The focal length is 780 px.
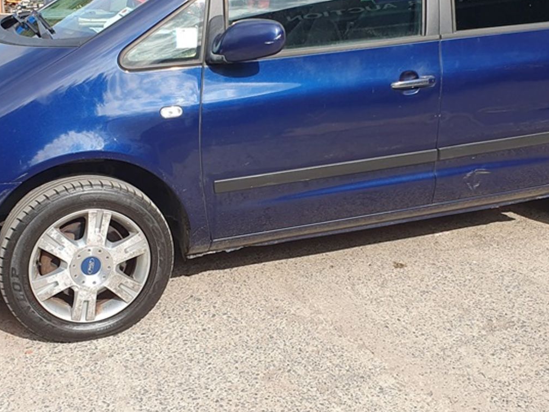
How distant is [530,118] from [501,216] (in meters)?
0.99

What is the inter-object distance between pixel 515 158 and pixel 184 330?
194 cm

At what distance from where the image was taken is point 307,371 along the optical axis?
10.7ft

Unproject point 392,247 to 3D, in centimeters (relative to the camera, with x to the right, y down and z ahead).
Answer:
(66, 23, 440)

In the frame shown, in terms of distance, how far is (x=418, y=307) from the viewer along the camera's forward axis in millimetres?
3781

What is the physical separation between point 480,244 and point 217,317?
165 cm

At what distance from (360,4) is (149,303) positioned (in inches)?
66.6

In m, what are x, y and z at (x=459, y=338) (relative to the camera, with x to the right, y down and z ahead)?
(0.82, 0.59, 3.51)

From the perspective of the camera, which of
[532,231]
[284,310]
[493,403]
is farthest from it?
[532,231]

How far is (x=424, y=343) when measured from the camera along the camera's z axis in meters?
3.47

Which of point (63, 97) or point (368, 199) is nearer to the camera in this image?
point (63, 97)

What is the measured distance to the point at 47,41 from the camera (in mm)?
3529

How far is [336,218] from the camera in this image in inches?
152

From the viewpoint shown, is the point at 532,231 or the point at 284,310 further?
the point at 532,231

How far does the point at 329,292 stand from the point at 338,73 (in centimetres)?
109

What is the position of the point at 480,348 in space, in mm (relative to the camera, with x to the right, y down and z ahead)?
(895, 616, 3431)

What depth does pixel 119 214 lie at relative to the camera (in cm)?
340

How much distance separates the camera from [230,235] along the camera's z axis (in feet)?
12.1

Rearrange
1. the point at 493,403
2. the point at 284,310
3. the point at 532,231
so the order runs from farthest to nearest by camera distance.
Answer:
the point at 532,231, the point at 284,310, the point at 493,403

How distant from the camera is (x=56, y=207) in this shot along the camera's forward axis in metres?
3.27

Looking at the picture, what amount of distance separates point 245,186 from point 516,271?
158cm

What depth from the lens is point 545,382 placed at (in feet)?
10.4
